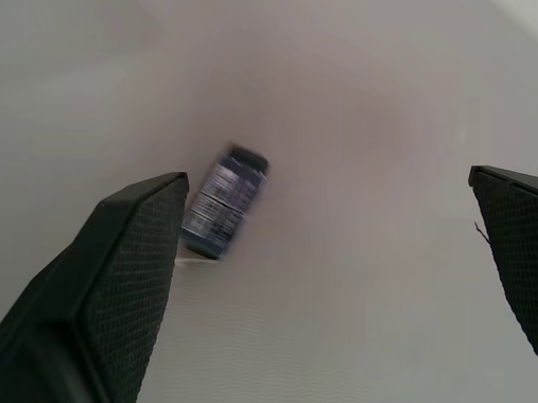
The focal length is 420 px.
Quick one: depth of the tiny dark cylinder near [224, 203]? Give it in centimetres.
About 11.4 centimetres.

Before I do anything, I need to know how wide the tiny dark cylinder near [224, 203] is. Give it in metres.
About 0.015 metres.

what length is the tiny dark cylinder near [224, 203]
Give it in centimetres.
About 3.2 centimetres.

